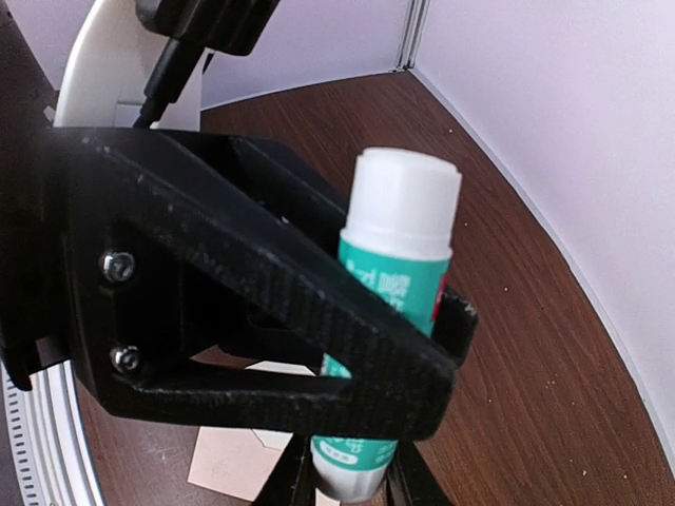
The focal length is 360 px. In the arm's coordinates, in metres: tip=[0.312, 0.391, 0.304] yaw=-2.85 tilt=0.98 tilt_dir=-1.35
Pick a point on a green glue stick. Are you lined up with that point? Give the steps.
Green glue stick: pixel (394, 237)
Going straight down, the gripper lands at: (348, 442)
Error right in the picture ≈ 0.001 m
Error up in the picture ≈ 0.027 m
Picture right, in the arm's axes = (cos(yaw), sin(yaw)) = (cos(-2.85), sin(-2.85)) = (-0.958, -0.287)
Picture up, in the arm's axes = (-sin(yaw), cos(yaw)) = (0.287, -0.958)
Move = error right × picture right + error up × picture up = 0.001 × (-0.958, -0.287) + 0.027 × (0.287, -0.958) = (0.007, -0.026) m
New position = tip + move = (0.312, 0.391) + (0.007, -0.026) = (0.319, 0.365) m
Length of the move = √(0.007² + (-0.026)²) = 0.027 m
Lined up (within 0.02 m)? 0.027 ≥ 0.02, so no
